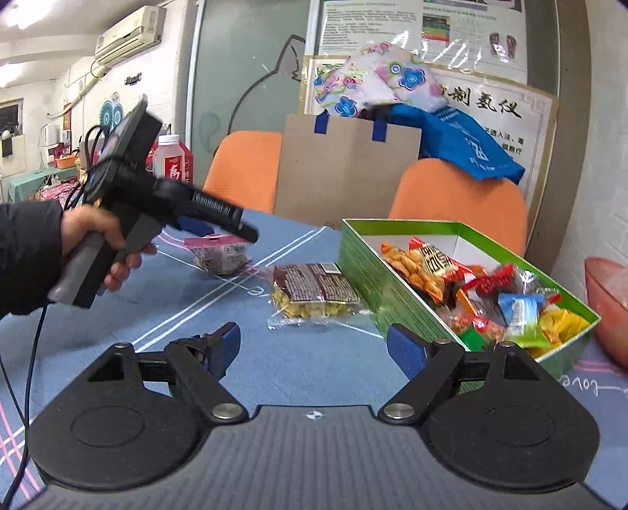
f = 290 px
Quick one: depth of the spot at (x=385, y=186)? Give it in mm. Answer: 799 millimeters
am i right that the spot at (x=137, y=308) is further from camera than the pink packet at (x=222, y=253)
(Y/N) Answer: N
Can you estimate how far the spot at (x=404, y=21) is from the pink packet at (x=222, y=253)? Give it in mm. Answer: 1031 millimeters
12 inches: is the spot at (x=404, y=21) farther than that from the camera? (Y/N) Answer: Y
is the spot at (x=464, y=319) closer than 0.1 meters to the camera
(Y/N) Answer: N
